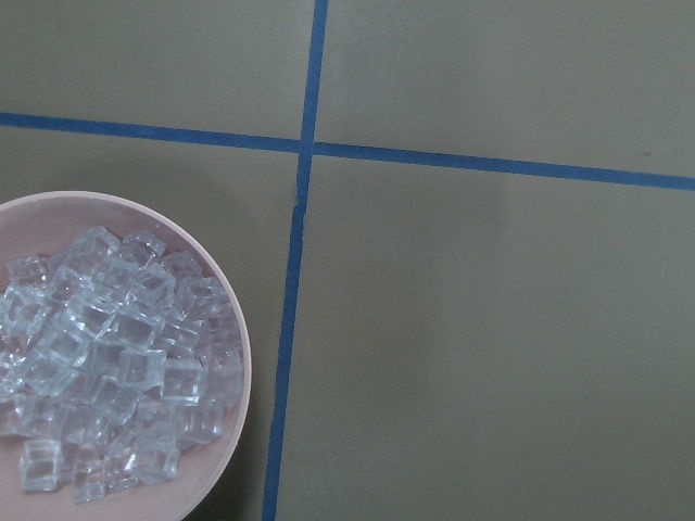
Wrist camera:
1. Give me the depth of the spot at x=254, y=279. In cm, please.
The depth is 37.5 centimetres.
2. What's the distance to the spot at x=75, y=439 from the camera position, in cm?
Around 32.0 centimetres.
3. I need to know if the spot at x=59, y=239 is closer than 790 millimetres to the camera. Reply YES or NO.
YES.
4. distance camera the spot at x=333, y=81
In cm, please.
The spot at x=333, y=81 sits about 38.5 centimetres away.
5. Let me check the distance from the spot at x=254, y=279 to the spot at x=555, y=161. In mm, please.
About 246 millimetres.
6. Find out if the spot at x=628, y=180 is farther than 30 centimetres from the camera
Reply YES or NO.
YES.
